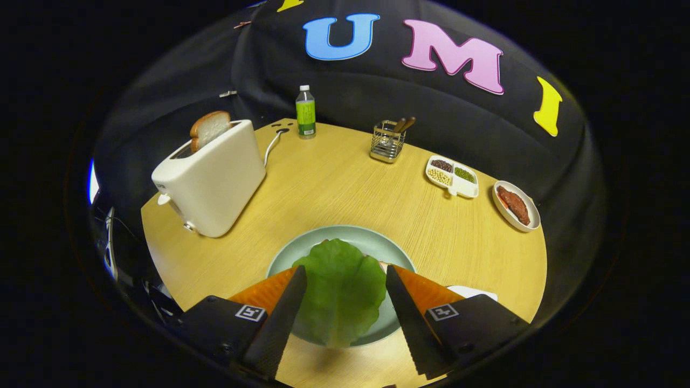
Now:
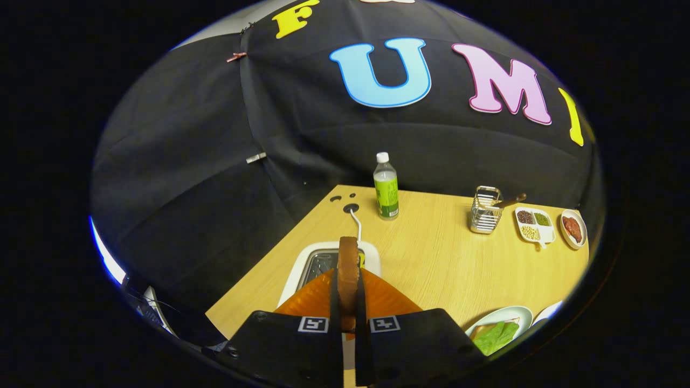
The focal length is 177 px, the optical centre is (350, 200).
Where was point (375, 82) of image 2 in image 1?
[327, 43]
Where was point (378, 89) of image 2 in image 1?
[328, 47]
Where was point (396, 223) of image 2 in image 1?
[308, 142]
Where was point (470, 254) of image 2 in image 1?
[356, 171]
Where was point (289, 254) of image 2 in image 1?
hidden
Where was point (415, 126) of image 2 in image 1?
[351, 74]
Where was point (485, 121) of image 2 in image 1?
[416, 77]
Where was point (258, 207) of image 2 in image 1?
hidden
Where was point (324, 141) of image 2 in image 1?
[282, 84]
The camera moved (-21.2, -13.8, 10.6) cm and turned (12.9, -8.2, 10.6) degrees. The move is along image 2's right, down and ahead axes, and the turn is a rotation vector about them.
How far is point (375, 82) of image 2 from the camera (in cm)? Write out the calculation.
Same point in image 1: (327, 43)
Lens distortion: too large to triangulate
Depth by eye ≈ 43.2 cm
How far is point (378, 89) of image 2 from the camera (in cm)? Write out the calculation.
Same point in image 1: (328, 47)
Lens distortion: too large to triangulate
Depth by eye ≈ 44.5 cm
